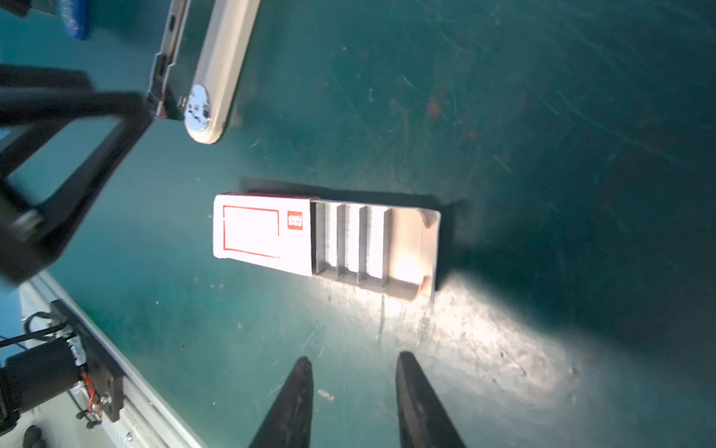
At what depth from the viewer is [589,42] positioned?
0.095 meters

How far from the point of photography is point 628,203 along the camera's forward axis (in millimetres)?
98

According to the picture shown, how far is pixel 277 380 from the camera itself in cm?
20.2

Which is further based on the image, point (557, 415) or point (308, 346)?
point (308, 346)

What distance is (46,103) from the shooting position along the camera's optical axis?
0.111 m

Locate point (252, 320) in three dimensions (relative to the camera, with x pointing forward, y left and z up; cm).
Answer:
(20.5, 7.4, -6.2)

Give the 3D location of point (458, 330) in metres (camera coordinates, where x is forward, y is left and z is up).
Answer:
(0.134, -0.044, -0.044)

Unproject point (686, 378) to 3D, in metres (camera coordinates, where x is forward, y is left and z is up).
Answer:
(0.100, -0.105, -0.046)

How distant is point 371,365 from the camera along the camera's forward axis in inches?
6.33

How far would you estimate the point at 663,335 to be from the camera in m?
0.101

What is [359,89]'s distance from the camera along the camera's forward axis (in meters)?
0.136

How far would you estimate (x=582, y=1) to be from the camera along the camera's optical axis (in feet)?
0.307

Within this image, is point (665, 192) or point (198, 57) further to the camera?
point (198, 57)

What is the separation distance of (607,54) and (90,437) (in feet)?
2.172

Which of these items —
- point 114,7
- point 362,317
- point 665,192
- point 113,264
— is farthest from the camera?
point 113,264

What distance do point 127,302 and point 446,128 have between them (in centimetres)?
35.5

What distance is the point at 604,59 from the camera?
0.094 metres

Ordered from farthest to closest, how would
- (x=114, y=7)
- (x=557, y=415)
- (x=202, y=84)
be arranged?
(x=114, y=7) → (x=202, y=84) → (x=557, y=415)

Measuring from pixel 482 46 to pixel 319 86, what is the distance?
7.8 cm

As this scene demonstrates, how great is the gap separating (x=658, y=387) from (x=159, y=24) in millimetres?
331

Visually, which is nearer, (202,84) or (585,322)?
(585,322)

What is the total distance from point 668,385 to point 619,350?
0.015m
